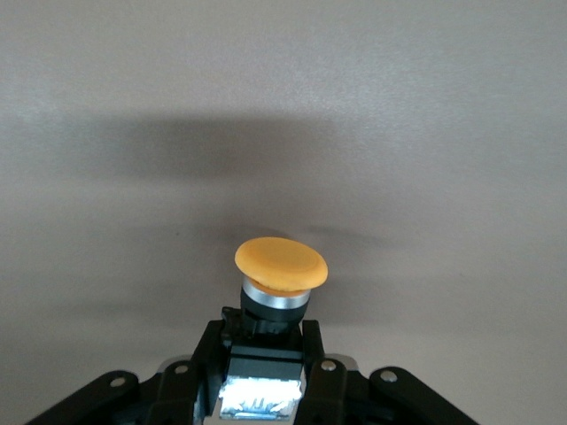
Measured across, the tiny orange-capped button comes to 4 centimeters.
